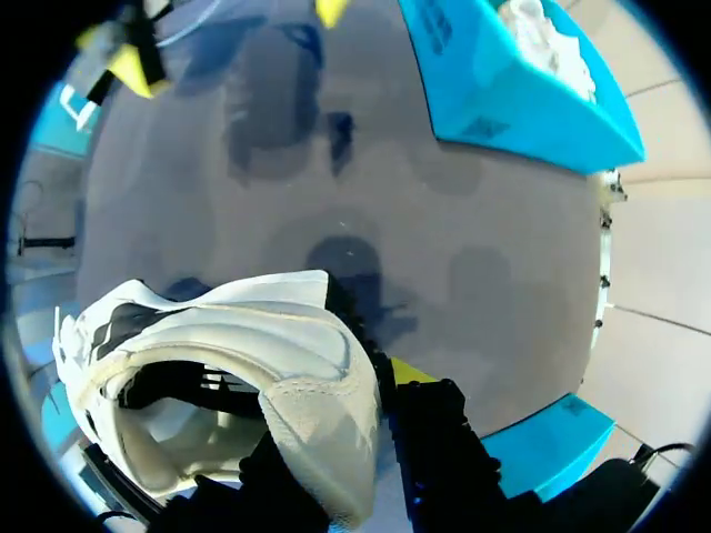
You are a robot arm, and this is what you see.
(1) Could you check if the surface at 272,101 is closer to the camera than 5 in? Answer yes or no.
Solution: no
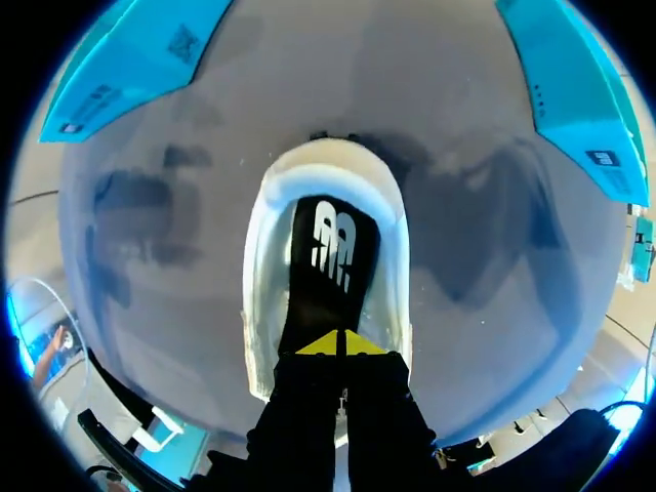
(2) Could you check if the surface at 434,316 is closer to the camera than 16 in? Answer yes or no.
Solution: yes
